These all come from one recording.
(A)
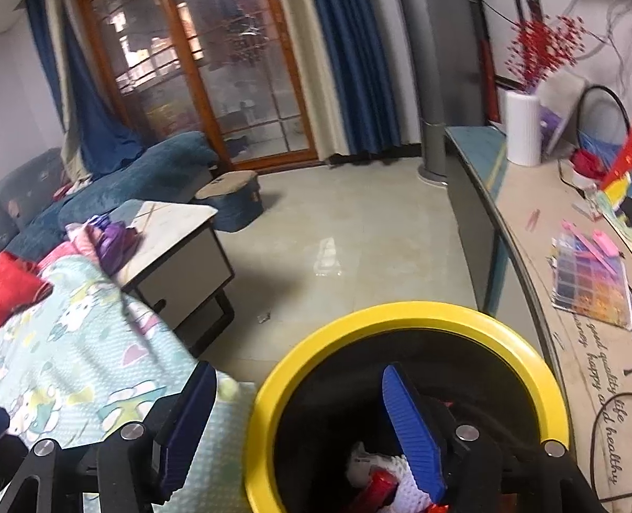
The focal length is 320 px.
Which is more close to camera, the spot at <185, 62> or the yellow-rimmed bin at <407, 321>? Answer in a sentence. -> It's the yellow-rimmed bin at <407, 321>.
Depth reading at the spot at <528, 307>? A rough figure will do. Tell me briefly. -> Around 0.4 m.
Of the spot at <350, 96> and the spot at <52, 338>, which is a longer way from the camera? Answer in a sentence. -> That's the spot at <350, 96>.
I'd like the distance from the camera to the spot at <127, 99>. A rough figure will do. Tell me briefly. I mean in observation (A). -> Around 2.2 m.
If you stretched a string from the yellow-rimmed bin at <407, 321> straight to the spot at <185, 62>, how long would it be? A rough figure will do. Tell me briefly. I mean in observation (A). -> 2.5 m or so.
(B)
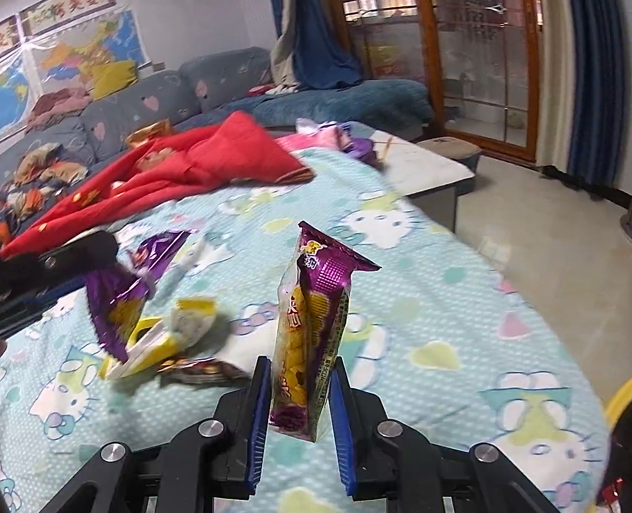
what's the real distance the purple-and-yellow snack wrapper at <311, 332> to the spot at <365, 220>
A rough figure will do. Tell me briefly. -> roughly 0.3 m
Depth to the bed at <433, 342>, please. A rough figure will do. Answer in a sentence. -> It's 0.2 m away.
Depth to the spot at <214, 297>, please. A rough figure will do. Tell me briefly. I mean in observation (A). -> Around 1.1 m.
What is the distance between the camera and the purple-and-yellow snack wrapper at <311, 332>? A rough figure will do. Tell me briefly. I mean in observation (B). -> About 0.1 m from the camera.
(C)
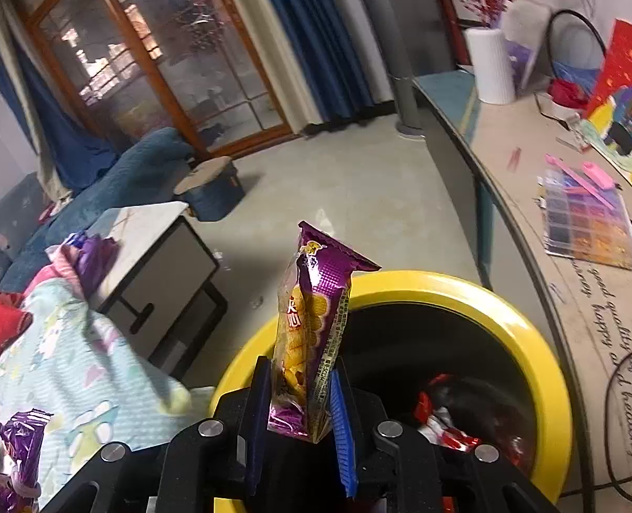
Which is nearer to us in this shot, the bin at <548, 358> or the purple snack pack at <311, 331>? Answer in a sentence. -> The purple snack pack is closer.
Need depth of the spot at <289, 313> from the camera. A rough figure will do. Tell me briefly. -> 0.1 m.
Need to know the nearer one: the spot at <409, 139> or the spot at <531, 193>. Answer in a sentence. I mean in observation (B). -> I'd say the spot at <531, 193>.
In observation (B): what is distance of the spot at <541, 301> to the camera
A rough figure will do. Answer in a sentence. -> The depth is 0.9 m.
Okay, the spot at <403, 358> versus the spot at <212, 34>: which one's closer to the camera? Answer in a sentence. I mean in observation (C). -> The closer one is the spot at <403, 358>.
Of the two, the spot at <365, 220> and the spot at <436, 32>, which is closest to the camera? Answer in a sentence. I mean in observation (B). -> The spot at <365, 220> is nearer.
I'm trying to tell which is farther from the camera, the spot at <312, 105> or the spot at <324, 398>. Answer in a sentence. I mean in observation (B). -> The spot at <312, 105> is the farther one.
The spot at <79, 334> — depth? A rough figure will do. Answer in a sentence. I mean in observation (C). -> The spot at <79, 334> sits about 0.3 m away.
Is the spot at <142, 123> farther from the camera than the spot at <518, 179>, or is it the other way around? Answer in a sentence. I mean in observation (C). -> The spot at <142, 123> lies farther out.
